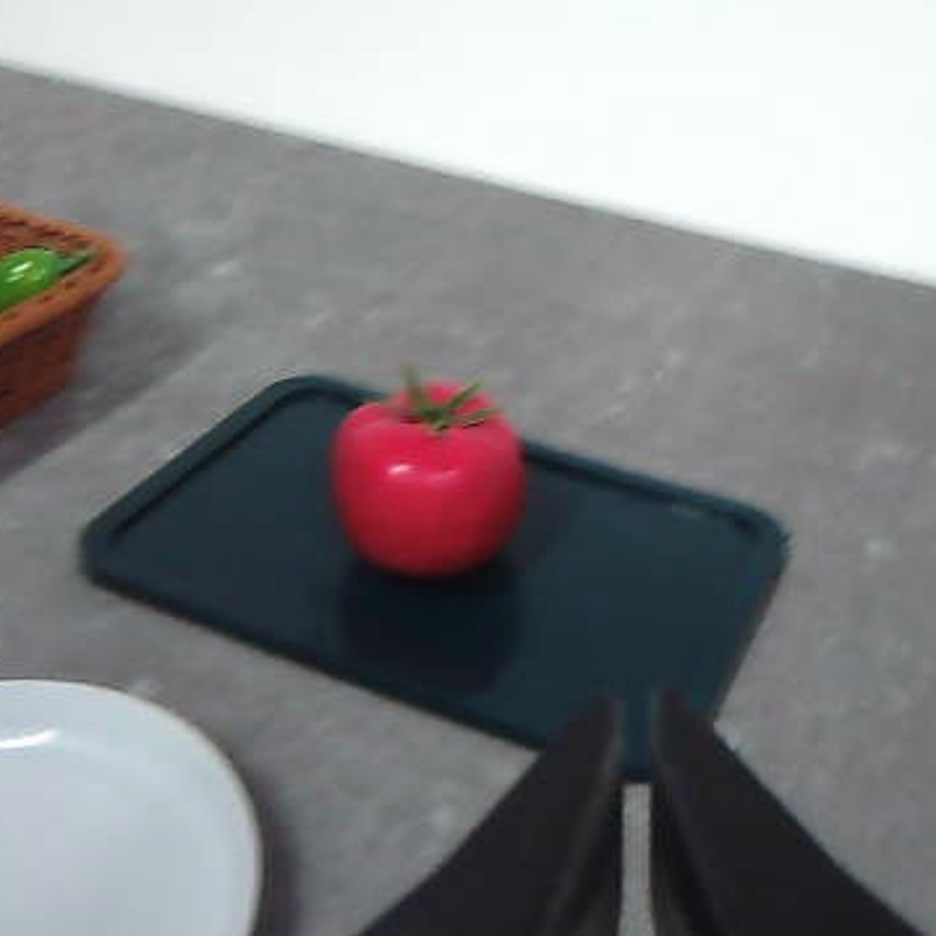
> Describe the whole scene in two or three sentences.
A shiny red tomato with a green stem sits on a dark rectangular tray on a grey, mottled surface. Part of a white plate is visible at the lower left, and a brown woven basket holding something glossy and green is at the left edge. Two dark gripper fingers reach in from the bottom, and the area beyond the surface is white.
> Tell me if the tomato at pixel (x=430, y=479) is wider than 110 millimeters. Yes or no?
No
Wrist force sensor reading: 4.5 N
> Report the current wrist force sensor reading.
4.5 N
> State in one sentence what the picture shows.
A robot gripper's view of a red tomato on a dark tray, with part of a white plate and a brown basket nearby on a grey surface.
